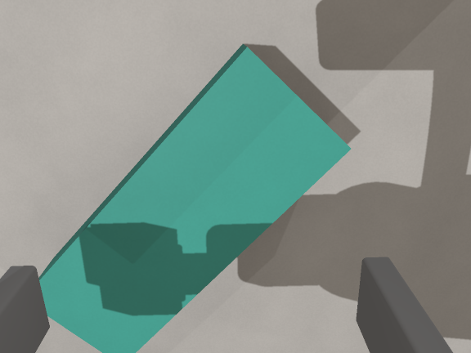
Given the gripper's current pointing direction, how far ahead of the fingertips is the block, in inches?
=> 1.1 in
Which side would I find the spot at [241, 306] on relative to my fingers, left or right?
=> right
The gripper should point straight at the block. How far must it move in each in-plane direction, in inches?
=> left by 0.2 in; up by 0.6 in
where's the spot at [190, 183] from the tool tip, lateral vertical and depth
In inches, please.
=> left by 0.2 in; up by 0.9 in; forward by 1.1 in
